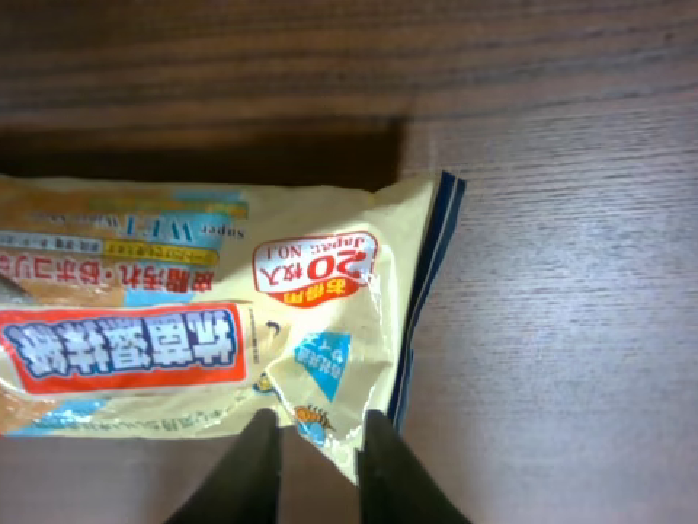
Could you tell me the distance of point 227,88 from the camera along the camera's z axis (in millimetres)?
149

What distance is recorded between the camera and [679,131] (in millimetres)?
159

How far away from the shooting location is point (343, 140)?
15.9cm

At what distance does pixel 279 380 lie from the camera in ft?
0.516

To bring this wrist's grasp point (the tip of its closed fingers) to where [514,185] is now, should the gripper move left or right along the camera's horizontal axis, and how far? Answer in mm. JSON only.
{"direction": "right", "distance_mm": 64}

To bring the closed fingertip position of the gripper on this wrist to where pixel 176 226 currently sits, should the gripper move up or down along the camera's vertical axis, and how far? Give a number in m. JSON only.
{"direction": "up", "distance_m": 0.046}

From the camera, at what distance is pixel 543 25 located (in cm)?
14.1

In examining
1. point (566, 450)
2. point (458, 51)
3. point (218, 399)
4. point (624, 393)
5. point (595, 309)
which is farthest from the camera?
point (566, 450)

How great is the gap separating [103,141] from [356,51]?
9.1cm

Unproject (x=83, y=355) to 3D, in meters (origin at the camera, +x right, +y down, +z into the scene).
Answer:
(-0.091, 0.032, 0.155)

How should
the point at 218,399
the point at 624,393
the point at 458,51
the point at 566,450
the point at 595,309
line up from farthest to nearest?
the point at 566,450 → the point at 624,393 → the point at 595,309 → the point at 218,399 → the point at 458,51

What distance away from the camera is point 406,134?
158 mm

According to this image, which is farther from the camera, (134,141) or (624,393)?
(624,393)

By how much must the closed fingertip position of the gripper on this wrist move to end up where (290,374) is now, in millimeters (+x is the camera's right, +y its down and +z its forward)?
(-13, 3, 62)

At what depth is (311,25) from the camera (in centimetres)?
14.0

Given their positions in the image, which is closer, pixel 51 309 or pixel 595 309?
pixel 51 309

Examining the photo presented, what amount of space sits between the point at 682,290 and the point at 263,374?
165mm

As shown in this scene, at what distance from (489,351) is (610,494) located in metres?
0.129

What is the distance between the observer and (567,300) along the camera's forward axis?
0.195 meters

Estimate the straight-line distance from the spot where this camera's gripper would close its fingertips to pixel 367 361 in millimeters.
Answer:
58

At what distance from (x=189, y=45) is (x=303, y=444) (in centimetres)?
19.2

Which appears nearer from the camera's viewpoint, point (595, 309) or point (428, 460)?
point (595, 309)

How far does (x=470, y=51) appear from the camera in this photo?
0.475 ft

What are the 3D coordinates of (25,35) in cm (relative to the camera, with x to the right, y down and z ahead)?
(-10.2, -7.1, 14.0)

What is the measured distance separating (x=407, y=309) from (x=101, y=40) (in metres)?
0.128

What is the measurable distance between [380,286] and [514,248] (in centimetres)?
6.5

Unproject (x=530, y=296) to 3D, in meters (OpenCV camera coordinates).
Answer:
(0.072, 0.014, 0.193)
